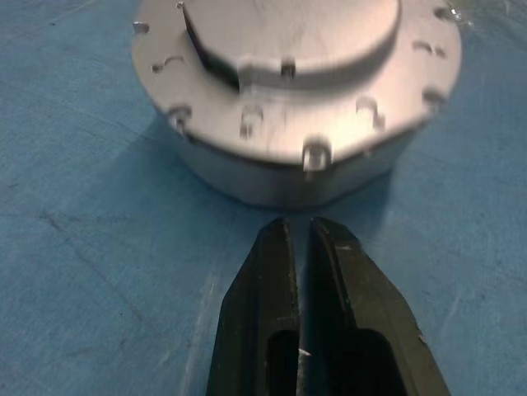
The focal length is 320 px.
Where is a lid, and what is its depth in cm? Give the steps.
Location: (290, 34)
Edges: (142, 84), (454, 84)
Apparent span = 454 - 142 = 312 px
True span ≈ 8.2 cm
Depth = focal length * true span / apparent span = 320 * 8.2 / 312 = 8.4 cm
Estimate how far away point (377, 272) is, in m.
0.073
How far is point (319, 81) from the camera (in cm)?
7.8
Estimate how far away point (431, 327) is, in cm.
8.7
